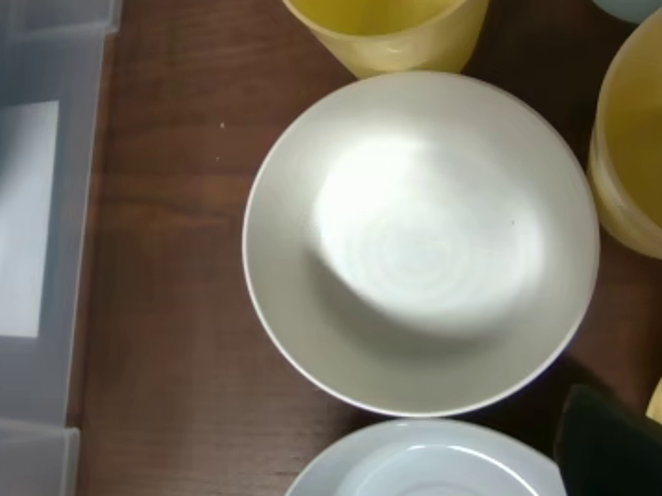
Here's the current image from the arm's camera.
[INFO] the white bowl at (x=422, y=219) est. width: 11.8 cm.
